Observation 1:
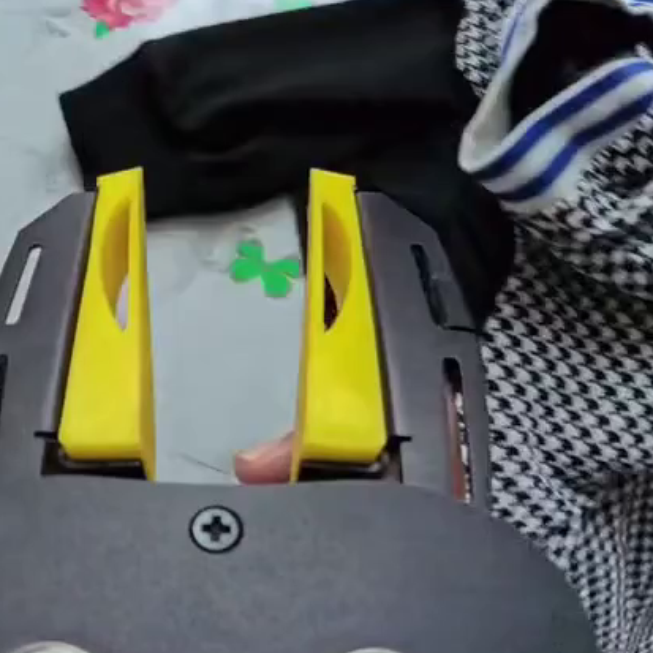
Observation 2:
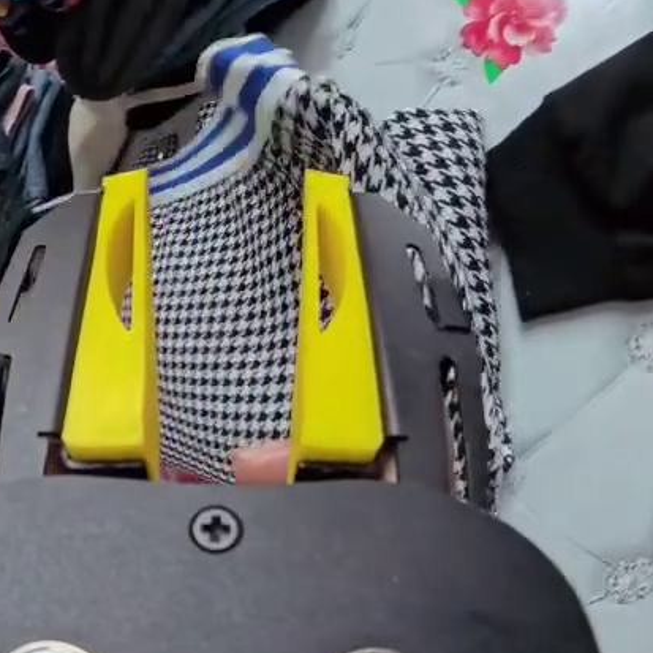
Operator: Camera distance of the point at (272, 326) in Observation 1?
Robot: 25.8 centimeters
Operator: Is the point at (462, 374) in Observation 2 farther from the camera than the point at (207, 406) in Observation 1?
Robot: no
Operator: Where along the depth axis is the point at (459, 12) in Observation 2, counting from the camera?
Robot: 27.7 centimeters
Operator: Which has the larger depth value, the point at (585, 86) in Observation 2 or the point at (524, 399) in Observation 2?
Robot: the point at (524, 399) in Observation 2
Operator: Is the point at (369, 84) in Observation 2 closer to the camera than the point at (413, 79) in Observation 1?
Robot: no
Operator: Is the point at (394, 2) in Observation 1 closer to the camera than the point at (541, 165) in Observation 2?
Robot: no
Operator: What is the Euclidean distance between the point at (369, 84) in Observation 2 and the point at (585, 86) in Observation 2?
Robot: 17.8 centimeters
